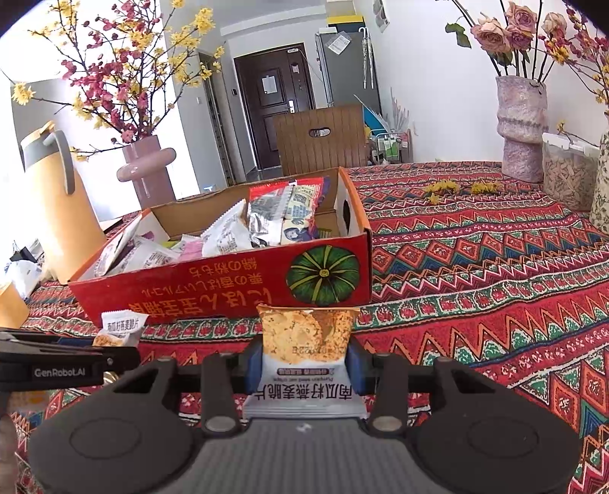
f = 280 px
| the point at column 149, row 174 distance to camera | 523 millimetres |
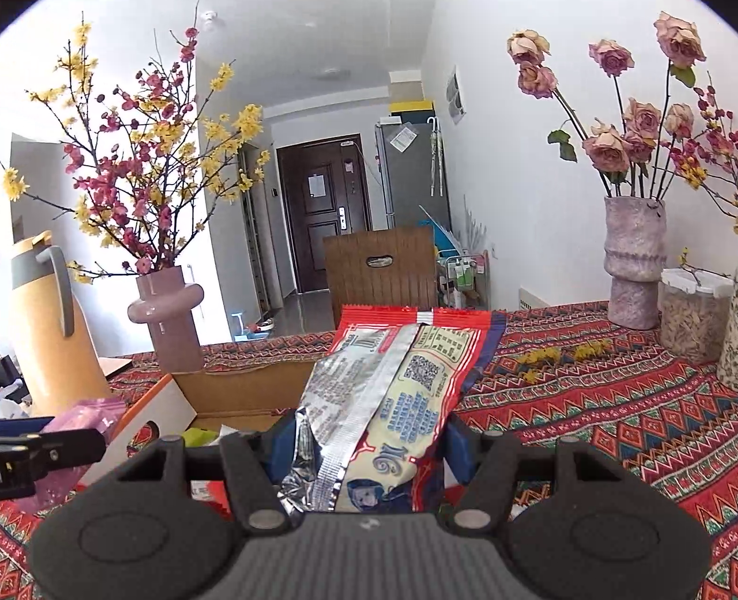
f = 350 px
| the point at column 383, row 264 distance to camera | 1229 millimetres |
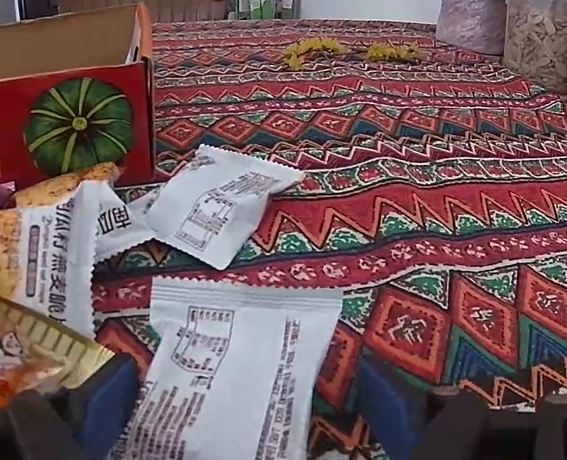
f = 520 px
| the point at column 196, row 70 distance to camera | 477 millimetres |
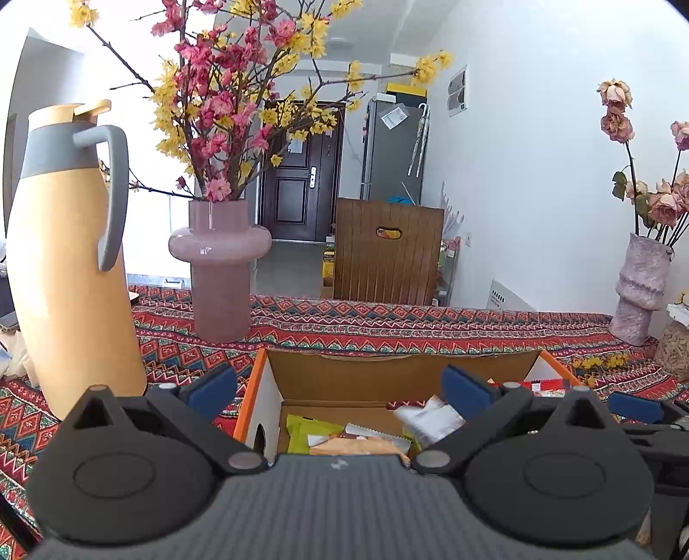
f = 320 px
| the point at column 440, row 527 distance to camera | 39 millimetres |
